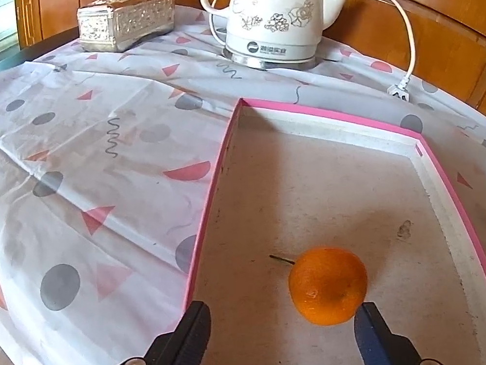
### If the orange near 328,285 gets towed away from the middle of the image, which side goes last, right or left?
left

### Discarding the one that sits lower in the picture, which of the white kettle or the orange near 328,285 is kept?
the white kettle

